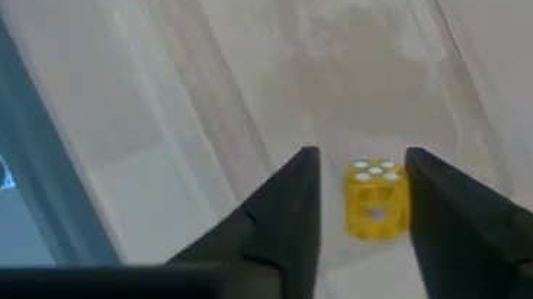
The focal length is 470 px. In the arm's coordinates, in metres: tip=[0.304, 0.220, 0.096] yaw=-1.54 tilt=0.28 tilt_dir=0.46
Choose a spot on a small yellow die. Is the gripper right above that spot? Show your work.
Small yellow die: at (375, 198)
Where the gripper would land: (375, 105)
Offset right in the image ≈ 0.002 m
Offset up in the image ≈ -0.007 m
Image right, in the arm's axes = (cos(yaw), sin(yaw)) = (cos(-1.54), sin(-1.54)) = (0.031, -1.000)
Image up, in the arm's axes = (-sin(yaw), cos(yaw)) = (1.000, 0.031)
Move = offset right × image right + offset up × image up = 0.002 × (0.031, -1.000) + (-0.007) × (1.000, 0.031) = (-0.007, -0.002) m
Target = tip + move = (0.304, 0.220) + (-0.007, -0.002) = (0.297, 0.218) m
Length of the move = √((-0.007)² + (-0.002)²) = 0.007 m
Lined up (within 0.02 m)? 0.007 < 0.02, so yes
